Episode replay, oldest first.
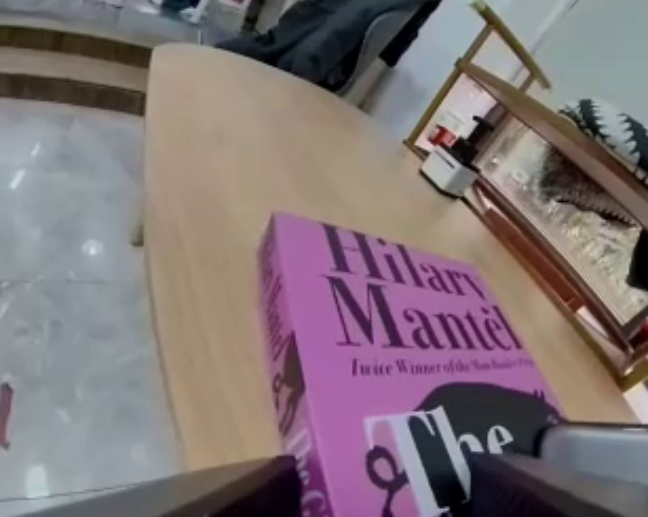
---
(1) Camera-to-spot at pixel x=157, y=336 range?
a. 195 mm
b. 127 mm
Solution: b.
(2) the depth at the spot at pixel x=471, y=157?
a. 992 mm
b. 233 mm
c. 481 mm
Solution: c.
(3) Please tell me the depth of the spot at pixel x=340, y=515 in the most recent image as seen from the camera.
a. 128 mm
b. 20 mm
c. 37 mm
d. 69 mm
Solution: d.
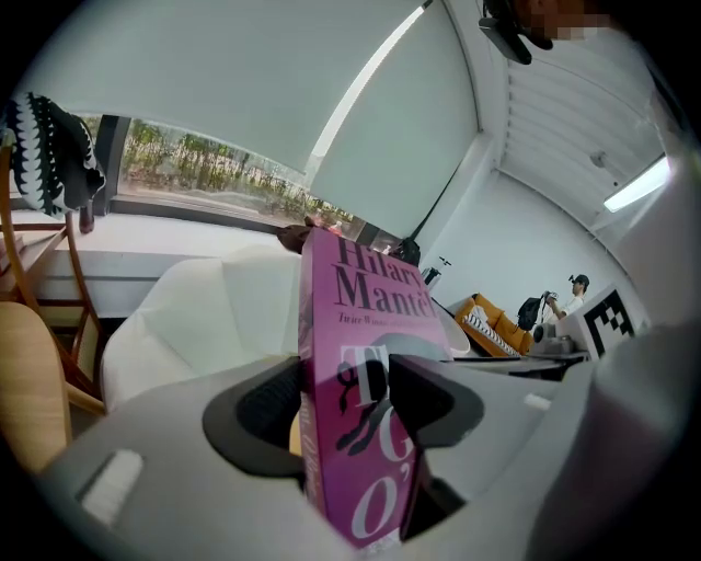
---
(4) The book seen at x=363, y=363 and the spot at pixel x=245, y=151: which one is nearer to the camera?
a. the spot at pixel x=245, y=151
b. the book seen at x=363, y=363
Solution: b.
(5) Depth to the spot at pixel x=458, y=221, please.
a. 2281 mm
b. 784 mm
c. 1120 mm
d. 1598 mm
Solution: a.
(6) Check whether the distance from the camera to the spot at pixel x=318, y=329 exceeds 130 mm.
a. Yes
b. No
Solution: b.
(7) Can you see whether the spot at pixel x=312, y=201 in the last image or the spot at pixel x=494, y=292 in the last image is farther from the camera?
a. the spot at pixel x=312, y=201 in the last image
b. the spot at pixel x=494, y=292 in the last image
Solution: b.
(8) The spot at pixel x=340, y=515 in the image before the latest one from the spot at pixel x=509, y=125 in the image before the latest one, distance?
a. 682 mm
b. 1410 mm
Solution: b.
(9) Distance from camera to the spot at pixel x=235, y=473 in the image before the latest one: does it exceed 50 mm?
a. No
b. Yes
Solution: b.
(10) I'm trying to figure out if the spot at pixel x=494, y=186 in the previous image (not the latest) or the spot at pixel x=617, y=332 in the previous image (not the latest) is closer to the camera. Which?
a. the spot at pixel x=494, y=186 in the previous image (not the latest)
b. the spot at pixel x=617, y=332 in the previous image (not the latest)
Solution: b.
